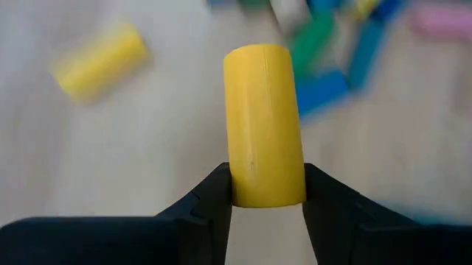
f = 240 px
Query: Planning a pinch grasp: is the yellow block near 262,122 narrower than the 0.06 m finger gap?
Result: yep
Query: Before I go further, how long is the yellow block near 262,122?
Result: 0.060 m
